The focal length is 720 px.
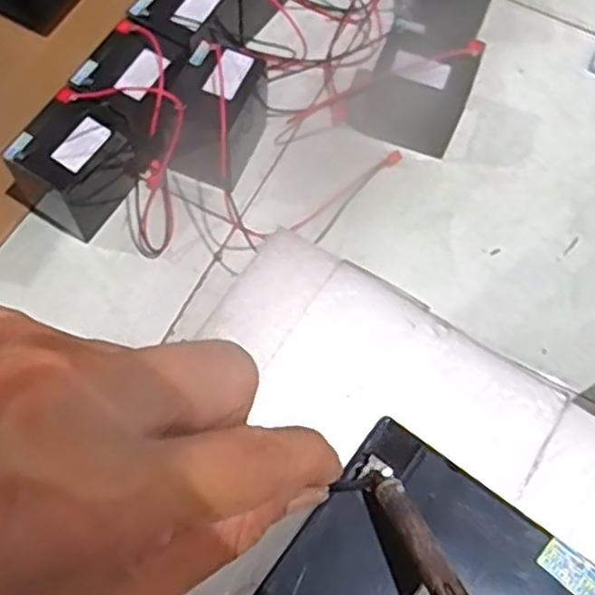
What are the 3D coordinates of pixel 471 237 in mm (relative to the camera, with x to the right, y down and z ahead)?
(170, -59, 711)

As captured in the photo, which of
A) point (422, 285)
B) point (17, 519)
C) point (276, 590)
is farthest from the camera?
point (422, 285)

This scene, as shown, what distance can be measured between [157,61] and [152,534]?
0.59 meters

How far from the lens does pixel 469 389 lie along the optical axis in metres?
0.32

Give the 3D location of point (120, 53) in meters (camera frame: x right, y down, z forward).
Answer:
(-0.164, -0.226, 0.660)

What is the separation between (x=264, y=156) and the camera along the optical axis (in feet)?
2.43

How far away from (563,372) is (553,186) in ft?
0.63

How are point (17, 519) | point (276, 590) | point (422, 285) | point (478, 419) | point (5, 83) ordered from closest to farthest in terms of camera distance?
point (17, 519), point (276, 590), point (478, 419), point (422, 285), point (5, 83)

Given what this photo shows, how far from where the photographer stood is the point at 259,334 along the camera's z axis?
0.33m

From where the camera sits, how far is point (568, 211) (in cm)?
72.0

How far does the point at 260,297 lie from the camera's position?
333 millimetres

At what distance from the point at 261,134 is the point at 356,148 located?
9.9cm

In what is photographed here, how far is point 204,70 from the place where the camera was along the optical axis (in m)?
0.66

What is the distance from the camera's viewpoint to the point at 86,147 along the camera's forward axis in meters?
0.62

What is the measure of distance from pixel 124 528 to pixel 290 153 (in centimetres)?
64.7

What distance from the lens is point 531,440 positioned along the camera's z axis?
1.034 feet

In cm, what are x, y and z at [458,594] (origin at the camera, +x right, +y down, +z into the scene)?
(4.0, 7.4, 17.9)

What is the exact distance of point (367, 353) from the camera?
0.33 metres

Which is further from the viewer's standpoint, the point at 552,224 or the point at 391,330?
the point at 552,224

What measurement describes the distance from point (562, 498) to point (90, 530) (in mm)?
242

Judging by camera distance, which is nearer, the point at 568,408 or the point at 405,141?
the point at 568,408

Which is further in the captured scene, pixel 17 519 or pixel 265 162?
pixel 265 162

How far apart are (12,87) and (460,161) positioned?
484 mm
